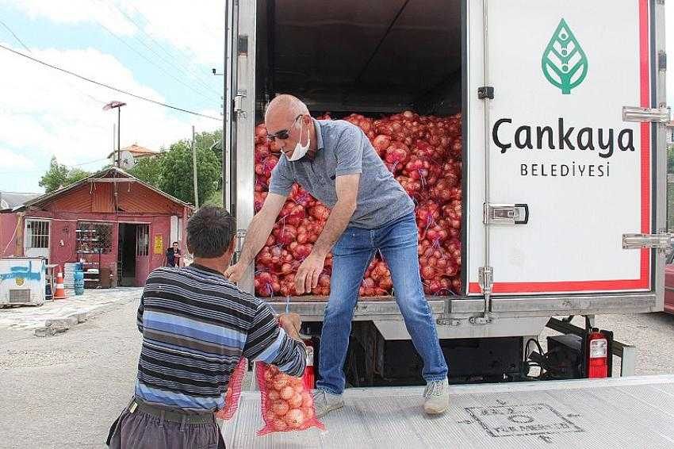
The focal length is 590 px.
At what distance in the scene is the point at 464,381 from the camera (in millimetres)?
4430

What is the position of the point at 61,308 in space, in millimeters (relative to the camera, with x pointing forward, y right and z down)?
(14812, -6909, 2098)

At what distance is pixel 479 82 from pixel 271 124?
130cm

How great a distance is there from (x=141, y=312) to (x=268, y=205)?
1272 mm

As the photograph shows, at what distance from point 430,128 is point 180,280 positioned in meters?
3.28

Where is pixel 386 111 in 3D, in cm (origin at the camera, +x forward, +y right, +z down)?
(760, 64, -145)

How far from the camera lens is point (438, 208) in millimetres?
4516

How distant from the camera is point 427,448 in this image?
2691 mm

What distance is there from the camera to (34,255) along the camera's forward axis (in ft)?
70.4

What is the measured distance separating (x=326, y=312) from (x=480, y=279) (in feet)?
3.01

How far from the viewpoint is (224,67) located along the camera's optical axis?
4.14 m

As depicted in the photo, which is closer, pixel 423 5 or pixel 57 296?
pixel 423 5

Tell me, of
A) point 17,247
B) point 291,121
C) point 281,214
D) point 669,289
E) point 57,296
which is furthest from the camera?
point 17,247

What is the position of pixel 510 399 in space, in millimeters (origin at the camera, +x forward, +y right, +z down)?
(3314, 972, 981)

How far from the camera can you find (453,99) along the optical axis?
616 cm

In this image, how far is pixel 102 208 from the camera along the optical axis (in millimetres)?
22094

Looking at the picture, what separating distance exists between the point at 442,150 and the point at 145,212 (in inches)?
777

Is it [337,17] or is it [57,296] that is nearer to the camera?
[337,17]

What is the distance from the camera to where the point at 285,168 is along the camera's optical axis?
3.39 meters

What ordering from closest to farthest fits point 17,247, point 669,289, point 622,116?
point 622,116, point 669,289, point 17,247

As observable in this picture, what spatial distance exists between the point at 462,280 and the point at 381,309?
509 millimetres

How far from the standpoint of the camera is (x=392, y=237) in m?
3.31

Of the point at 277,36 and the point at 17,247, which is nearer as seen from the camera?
the point at 277,36
